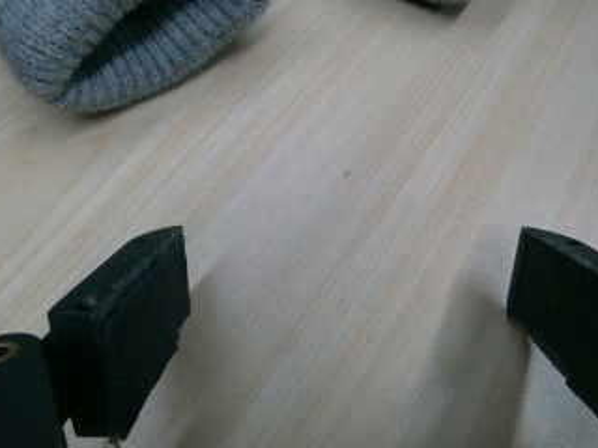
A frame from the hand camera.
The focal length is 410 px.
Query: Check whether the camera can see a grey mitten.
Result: Yes.
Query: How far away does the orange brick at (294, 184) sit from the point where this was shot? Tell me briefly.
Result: I'd need a view that shows the orange brick, and this one doesn't.
